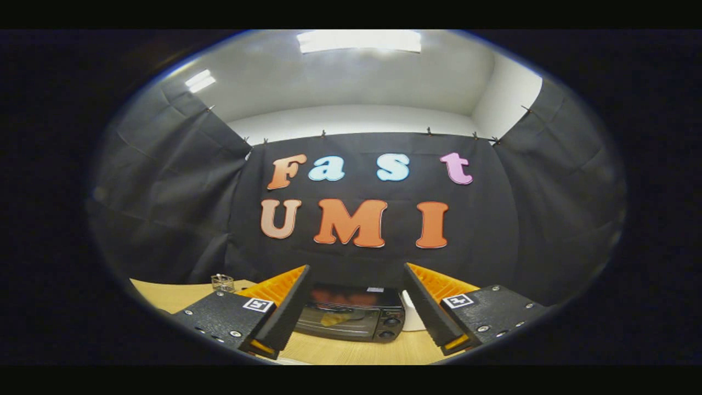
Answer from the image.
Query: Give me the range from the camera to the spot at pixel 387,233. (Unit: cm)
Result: 77.2
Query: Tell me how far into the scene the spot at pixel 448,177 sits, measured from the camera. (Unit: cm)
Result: 82.8
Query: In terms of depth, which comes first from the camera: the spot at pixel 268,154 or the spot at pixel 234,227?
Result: spot at pixel 234,227
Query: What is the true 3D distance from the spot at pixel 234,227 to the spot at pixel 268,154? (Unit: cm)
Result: 60.9
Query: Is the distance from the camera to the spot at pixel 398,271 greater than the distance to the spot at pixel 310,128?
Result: Nope.
